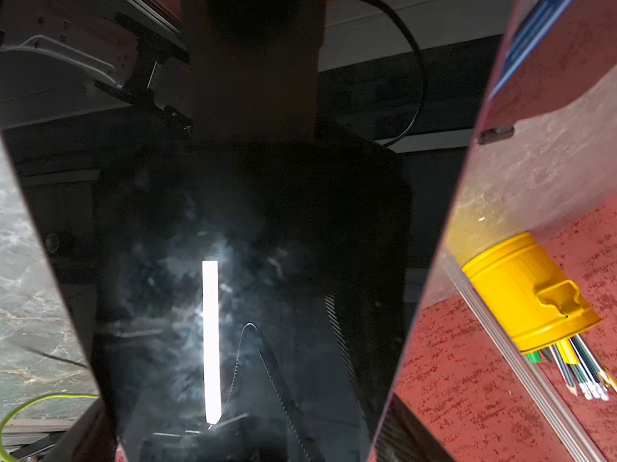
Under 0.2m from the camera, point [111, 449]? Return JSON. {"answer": true}
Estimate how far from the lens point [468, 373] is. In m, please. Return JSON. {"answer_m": 0.822}
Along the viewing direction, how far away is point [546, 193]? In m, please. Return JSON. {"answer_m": 0.366}
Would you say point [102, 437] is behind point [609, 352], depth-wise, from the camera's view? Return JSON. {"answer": false}
